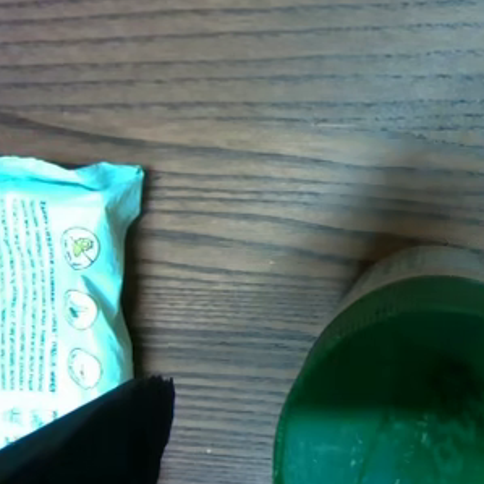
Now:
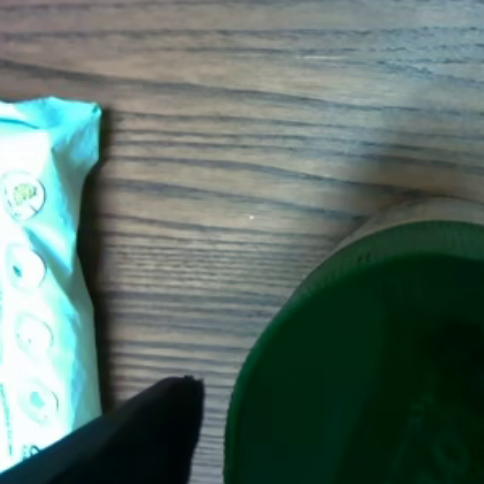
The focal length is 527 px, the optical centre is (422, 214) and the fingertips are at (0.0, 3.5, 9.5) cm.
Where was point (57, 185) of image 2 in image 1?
[108, 238]
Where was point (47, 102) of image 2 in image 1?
[100, 167]
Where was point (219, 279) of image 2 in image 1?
[242, 316]
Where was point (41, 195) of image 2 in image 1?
[96, 247]
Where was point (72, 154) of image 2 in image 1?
[119, 210]
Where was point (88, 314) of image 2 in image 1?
[128, 349]
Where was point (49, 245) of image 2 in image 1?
[101, 289]
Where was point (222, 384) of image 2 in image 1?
[246, 409]
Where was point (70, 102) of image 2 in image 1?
[118, 166]
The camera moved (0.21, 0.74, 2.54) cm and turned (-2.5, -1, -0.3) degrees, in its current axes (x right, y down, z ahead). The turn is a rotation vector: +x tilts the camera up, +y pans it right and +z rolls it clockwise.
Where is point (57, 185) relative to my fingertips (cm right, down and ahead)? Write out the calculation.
Match in image 1: (108, 238)
Lens distortion: small
Corrected for the turn = (108, 238) rotated by (2.5, 1, 0.3) degrees = (121, 213)
Parallax in x = 121 - 57 = 64 px
Pixels from centre = 121 - 422 = -301 px
Depth = (focal length × move right - pixels from centre × move ahead) / parallax = (527 × 0.21 - (-301) × 2.54) / 64 = (110.67 - (-764.54)) / 64 = 875.21 / 64 = 13.7 cm
Right of the camera = (x - centre x) × depth / focal length = (57 - 422) × 13.7 / 527 = -9.5 cm
Down from the camera = (y - centre y) × depth / focal length = (185 - 214) × 13.7 / 527 = -0.8 cm
Offset = (right, down, depth) - fingertips = (-9.5, -0.8, 13.7) - (0.0, 3.5, 9.5) = (-9.5, -4.3, 4.2) cm
If I closed now, would that point be between the fingertips? no
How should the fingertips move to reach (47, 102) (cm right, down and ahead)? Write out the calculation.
Match in image 1: (100, 167)
Lens distortion: small
Corrected for the turn = (100, 167) rotated by (2.5, 1, 0.3) degrees = (111, 143)
Parallax in x = 111 - 47 = 64 px
Pixels from centre = 111 - 422 = -311 px
Depth = (focal length × move right - pixels from centre × move ahead) / parallax = (527 × 0.21 - (-311) × 2.54) / 64 = (110.67 - (-789.94)) / 64 = 900.61 / 64 = 14.1 cm
Right of the camera ≈ -10.2 cm
Down from the camera ≈ -3.0 cm
Offset = (right, down, depth) - fingertips = (-10.2, -3.0, 14.1) - (0.0, 3.5, 9.5) = (-10.2, -6.5, 4.6) cm
If I closed now, would that point be between the fingertips? no
